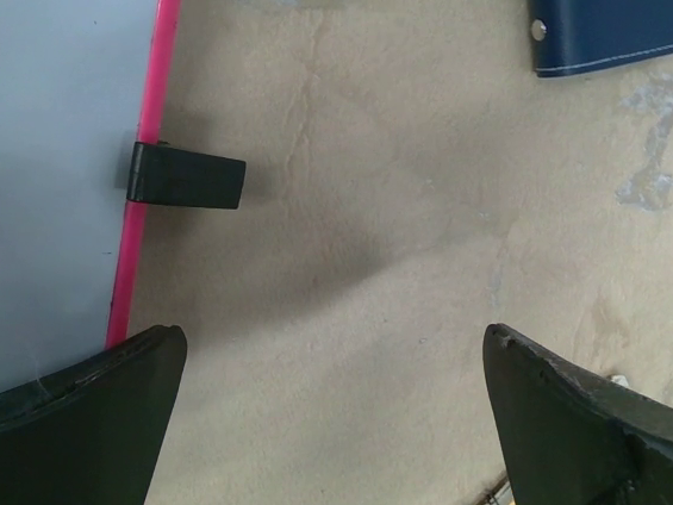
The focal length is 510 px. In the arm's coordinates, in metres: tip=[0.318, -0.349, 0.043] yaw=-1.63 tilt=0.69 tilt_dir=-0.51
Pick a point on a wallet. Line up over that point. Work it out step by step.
Wallet: pixel (624, 12)
Where the gripper would land: (305, 306)
Error right in the image ≈ 0.104 m
Error up in the image ≈ 0.097 m
Image right, in the arm's axes = (cos(yaw), sin(yaw)) = (cos(-1.63), sin(-1.63)) = (-0.059, -0.998)
Image up, in the arm's axes = (-sin(yaw), cos(yaw)) = (0.998, -0.059)
Move = error right × image right + error up × image up = 0.104 × (-0.059, -0.998) + 0.097 × (0.998, -0.059) = (0.091, -0.110) m
Goal = tip + move = (0.318, -0.349) + (0.091, -0.110) = (0.409, -0.459) m
Distance to move = √(0.091² + (-0.110)²) = 0.143 m
Lined up already (within 0.02 m)? 0.143 ≥ 0.02, so no
